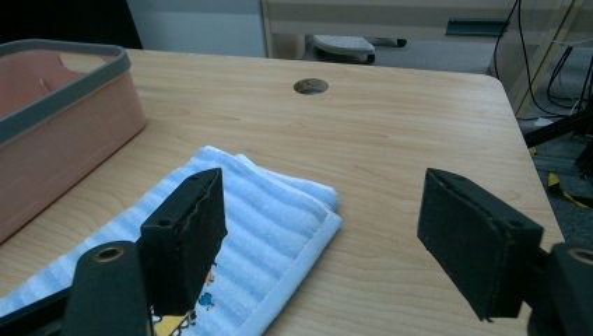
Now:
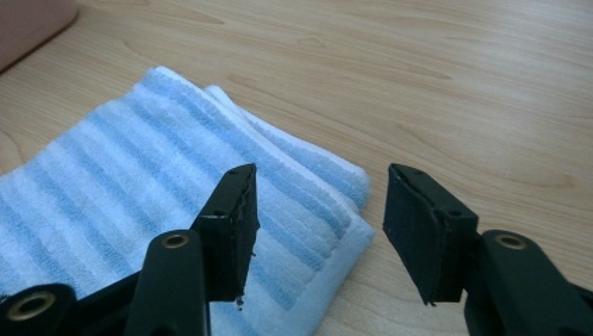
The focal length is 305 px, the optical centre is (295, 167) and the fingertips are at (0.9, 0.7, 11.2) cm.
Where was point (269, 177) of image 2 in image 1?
[278, 197]
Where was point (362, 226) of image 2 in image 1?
[334, 216]
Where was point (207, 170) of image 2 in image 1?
[241, 197]
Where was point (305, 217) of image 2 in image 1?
[299, 214]
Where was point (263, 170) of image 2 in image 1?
[273, 194]
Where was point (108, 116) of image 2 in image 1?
[179, 175]
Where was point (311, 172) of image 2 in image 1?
[302, 192]
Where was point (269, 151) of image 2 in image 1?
[276, 184]
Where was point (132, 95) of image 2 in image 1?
[190, 163]
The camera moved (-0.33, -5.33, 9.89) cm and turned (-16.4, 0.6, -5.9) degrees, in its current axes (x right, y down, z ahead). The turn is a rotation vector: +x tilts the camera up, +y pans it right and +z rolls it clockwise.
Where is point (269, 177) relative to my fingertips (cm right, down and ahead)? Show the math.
In image 1: (278, 197)
Lens distortion: small
Corrected for the turn = (278, 197) rotated by (16.4, -0.6, 5.9) degrees = (276, 107)
Parallax in y = 107 − 177 = -70 px
Pixels from centre = 107 − 167 = -60 px
Depth = (focal length × move down − pixels from centre × move ahead) / parallax = (305 × (-5.33) − (-60) × 9.89) / (-70) = (-1625.65 − (-593.4)) / (-70) = -1032.25 / (-70) = 14.7 cm
Right of the camera = (x − centre x) × depth / focal length = (269 − 295) × 14.7 / 305 = -1.3 cm
Down from the camera = (y − centre y) × depth / focal length = (177 − 167) × 14.7 / 305 = 0.5 cm
Offset = (right, down, depth) − fingertips = (-1.3, 0.5, 14.7) − (0.9, 0.7, 11.2) = (-2.2, -0.2, 3.5) cm
Between the fingers? no
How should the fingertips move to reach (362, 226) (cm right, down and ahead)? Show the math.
In image 1: (334, 216)
Lens distortion: small
Corrected for the turn = (334, 216) rotated by (16.4, -0.6, 5.9) degrees = (330, 132)
Parallax in y = 132 − 226 = -94 px
Pixels from centre = 132 − 167 = -35 px
Depth = (focal length × move down − pixels from centre × move ahead) / parallax = (305 × (-5.33) − (-35) × 9.89) / (-94) = (-1625.65 − (-346.15)) / (-94) = -1279.5 / (-94) = 13.6 cm
Right of the camera = (x − centre x) × depth / focal length = (362 − 295) × 13.6 / 305 = 3.0 cm
Down from the camera = (y − centre y) × depth / focal length = (226 − 167) × 13.6 / 305 = 2.6 cm
Offset = (right, down, depth) − fingertips = (3.0, 2.6, 13.6) − (0.9, 0.7, 11.2) = (2.1, 1.9, 2.4) cm
Between the fingers? no
